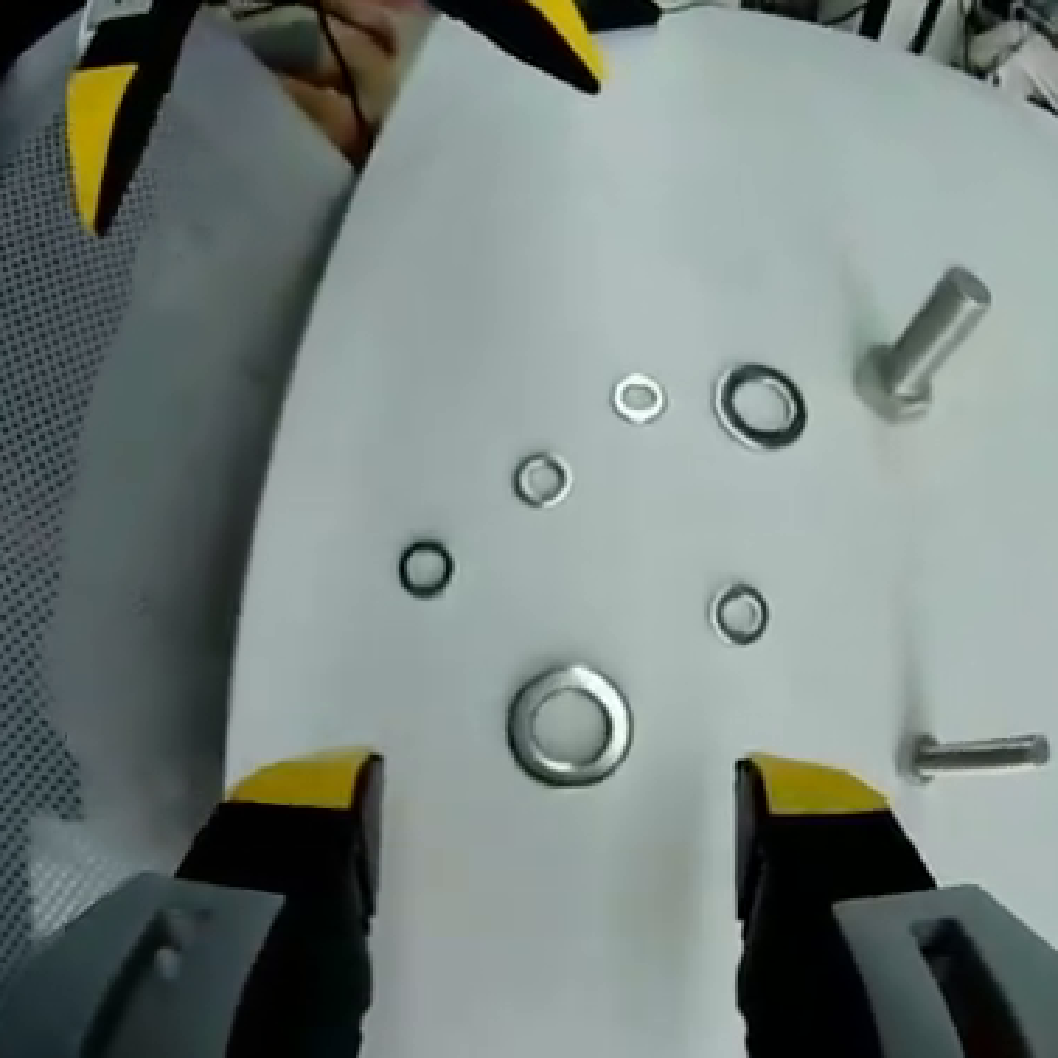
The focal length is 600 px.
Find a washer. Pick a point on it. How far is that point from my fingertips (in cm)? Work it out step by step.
Where the fingertips would meet: at (553, 773), depth ≈ 12.5 cm
Washer: at (585, 683), depth ≈ 16.4 cm
Forward = object depth - fingertip depth = 16.4 - 12.5 = 3.9 cm
Right of the fingertips ≈ 1.0 cm
Down from the fingertips ≈ -1.0 cm
Distance = √(forward² + right² + down²) = √(3.9² + 1.0² + (-1.0)²) = 4.1 cm
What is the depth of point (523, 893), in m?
0.14
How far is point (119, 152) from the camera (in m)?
0.10
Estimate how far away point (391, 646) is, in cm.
17.0
